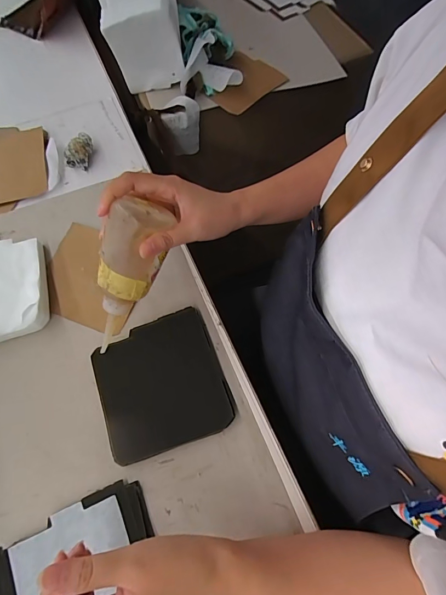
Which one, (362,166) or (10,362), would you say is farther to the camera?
(10,362)

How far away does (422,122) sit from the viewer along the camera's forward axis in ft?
0.743

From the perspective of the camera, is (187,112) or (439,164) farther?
(187,112)

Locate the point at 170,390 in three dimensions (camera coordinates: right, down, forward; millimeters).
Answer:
(-60, 104, 386)

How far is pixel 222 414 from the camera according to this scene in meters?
0.373

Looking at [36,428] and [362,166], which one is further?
[36,428]

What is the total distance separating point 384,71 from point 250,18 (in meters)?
0.594

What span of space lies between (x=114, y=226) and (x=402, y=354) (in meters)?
0.249

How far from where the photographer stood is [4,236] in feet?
1.514

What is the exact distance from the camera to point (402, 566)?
291 millimetres

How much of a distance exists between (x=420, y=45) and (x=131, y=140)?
412 mm

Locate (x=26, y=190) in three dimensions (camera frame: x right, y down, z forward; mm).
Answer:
(-289, -157, 487)

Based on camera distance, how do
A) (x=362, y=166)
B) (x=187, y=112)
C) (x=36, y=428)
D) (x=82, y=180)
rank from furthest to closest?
(x=187, y=112), (x=82, y=180), (x=36, y=428), (x=362, y=166)

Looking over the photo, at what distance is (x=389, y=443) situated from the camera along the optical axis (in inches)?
9.57

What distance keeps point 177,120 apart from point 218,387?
1.525ft

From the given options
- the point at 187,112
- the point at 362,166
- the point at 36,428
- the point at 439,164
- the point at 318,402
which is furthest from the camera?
the point at 187,112

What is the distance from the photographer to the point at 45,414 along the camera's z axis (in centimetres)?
37.6

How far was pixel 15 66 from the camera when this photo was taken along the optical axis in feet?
2.081

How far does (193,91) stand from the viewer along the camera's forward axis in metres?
0.608

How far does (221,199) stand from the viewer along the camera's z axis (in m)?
0.361

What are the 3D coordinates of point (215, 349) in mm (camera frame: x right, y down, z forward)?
(-11, 60, 406)

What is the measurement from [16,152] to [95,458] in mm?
461

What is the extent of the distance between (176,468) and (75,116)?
546 millimetres
